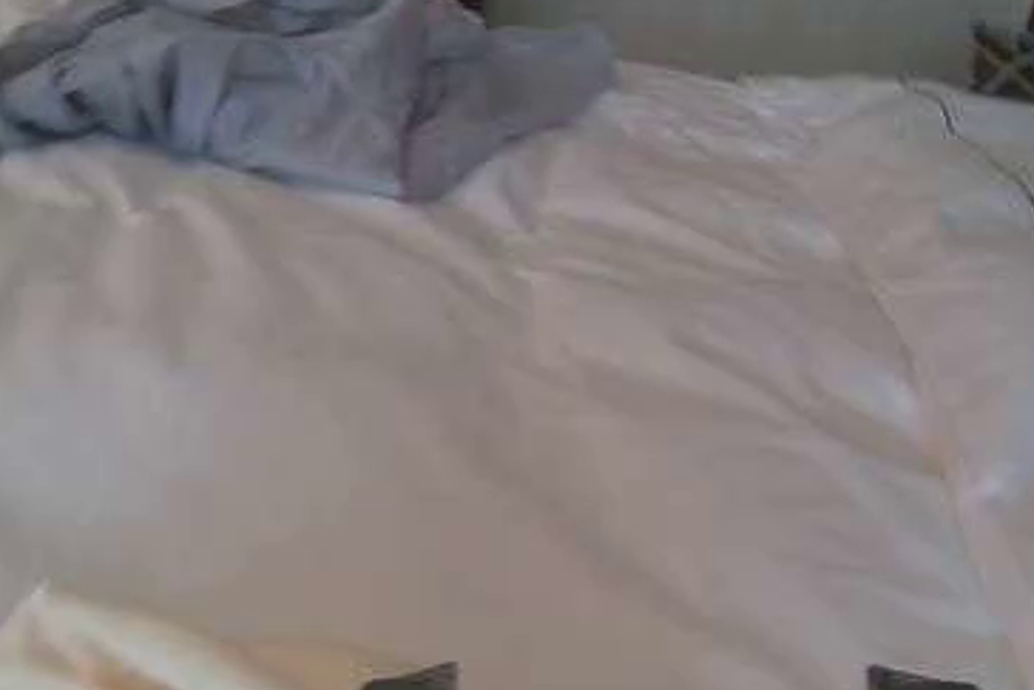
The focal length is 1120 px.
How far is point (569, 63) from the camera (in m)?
1.270
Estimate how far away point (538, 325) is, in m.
0.737
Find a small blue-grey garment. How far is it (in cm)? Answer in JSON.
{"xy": [328, 80], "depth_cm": 93.1}
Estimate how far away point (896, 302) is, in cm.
81.0
